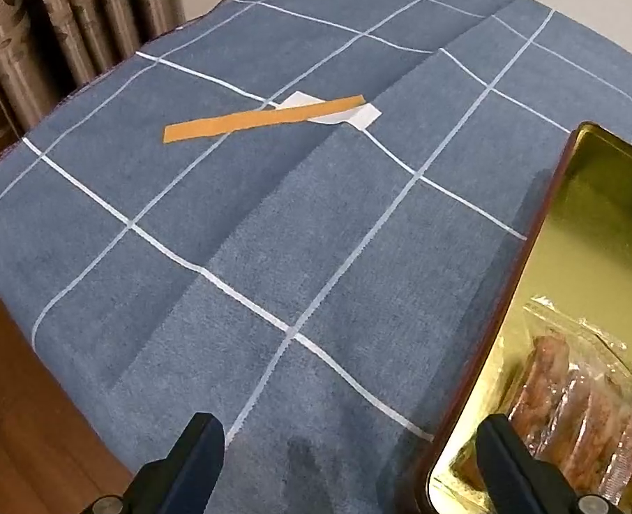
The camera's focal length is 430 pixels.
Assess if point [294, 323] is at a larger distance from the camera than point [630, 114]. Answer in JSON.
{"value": false}
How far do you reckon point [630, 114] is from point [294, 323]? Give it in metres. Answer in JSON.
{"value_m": 0.358}
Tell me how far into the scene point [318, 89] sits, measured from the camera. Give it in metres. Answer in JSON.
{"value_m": 0.296}
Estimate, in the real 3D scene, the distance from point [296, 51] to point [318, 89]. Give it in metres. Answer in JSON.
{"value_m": 0.060}
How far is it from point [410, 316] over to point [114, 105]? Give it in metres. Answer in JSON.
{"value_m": 0.271}
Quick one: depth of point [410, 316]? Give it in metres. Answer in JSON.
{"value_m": 0.199}
